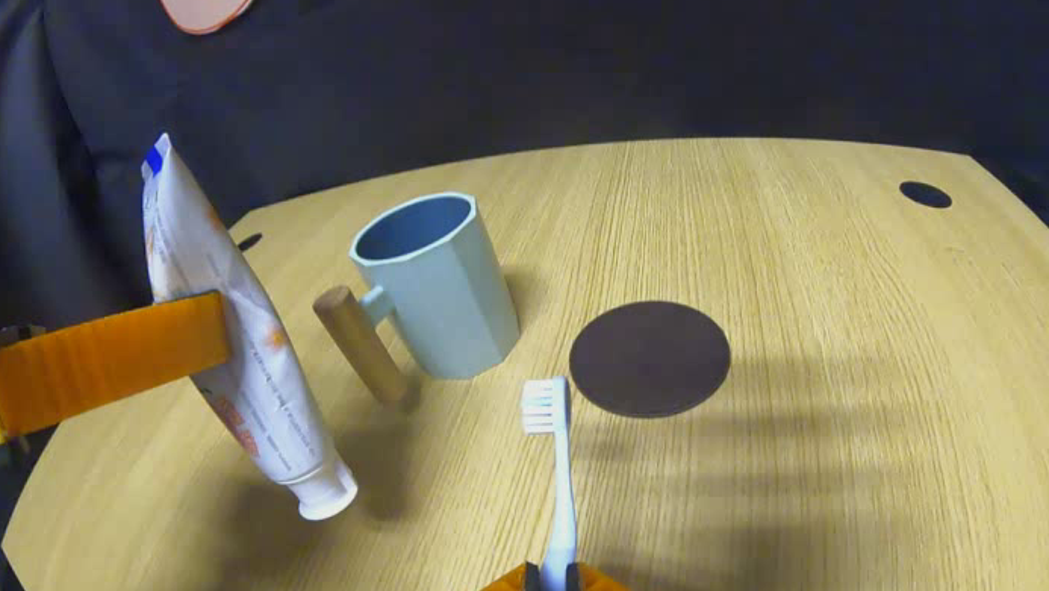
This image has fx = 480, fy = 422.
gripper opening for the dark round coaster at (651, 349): 8.7 centimeters
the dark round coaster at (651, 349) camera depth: 26.0 centimeters
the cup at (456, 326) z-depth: 25.3 centimeters
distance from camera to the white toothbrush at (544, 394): 16.3 centimeters
